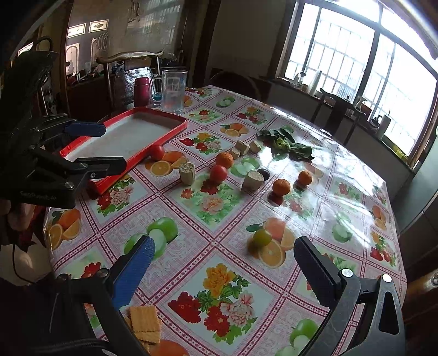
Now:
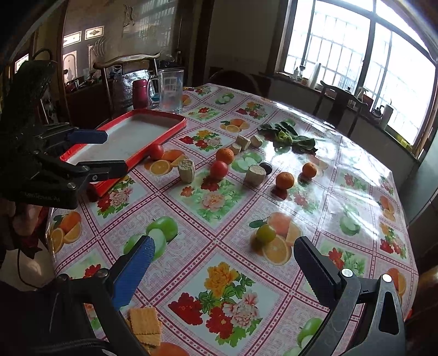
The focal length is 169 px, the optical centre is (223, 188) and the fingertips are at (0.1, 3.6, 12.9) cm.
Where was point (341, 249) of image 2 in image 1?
[333, 255]
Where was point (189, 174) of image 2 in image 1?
[190, 177]
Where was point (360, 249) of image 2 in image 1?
[350, 256]
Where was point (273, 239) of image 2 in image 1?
[269, 243]
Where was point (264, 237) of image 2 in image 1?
[260, 240]
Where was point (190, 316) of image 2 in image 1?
[189, 314]
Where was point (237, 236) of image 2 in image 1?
[234, 239]
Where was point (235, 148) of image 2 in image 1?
[234, 152]
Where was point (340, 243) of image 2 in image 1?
[332, 249]
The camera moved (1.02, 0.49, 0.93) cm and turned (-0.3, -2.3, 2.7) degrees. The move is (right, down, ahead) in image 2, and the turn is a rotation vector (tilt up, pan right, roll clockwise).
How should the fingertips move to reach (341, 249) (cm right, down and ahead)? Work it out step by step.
Same point in image 1: (333, 255)
Lens distortion: too large to triangulate
Depth by eye ≈ 21.5 cm
Right of the camera ≈ 19.5 cm
Down from the camera ≈ 10.1 cm
Offset = (right, down, depth) − fingertips = (19.5, 10.1, 21.5) − (0.1, 3.6, 12.9) = (19.4, 6.5, 8.6) cm
Between the fingers? no
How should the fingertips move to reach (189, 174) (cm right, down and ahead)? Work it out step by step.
Same point in image 1: (190, 177)
Lens distortion: small
Corrected for the turn = (190, 177) rotated by (0.3, 2.3, -2.7) degrees = (196, 178)
Disparity in x = 196 − 189 = 7 px, too small to triangulate
Depth by eye ≈ 27.4 cm
Right of the camera = (x − centre x) × depth / focal length = (189 − 223) × 27.4 / 169 = -5.5 cm
Down from the camera = (y − centre y) × depth / focal length = (174 − 188) × 27.4 / 169 = -2.3 cm
Offset = (right, down, depth) − fingertips = (-5.5, -2.3, 27.4) − (0.1, 3.6, 12.9) = (-5.6, -5.9, 14.5) cm
Between the fingers? no
